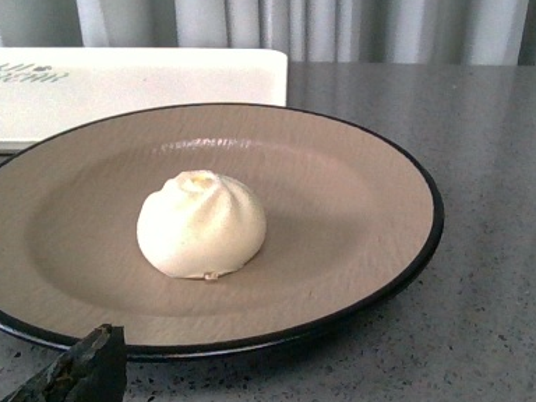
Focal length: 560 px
Input: If the gripper swept sideways toward the white pleated bun, which of its sides, left or right, would the gripper reach first, as seen from the camera?
Output: Right.
Input: To get closer to the white pleated bun, which way should the gripper slide sideways in the camera's view, left or right?
Output: Left.
Input: Suppose the right side of the image were blacked out. Would the part of the tan plate at pixel x=349, y=184 be hidden?
Output: Yes.
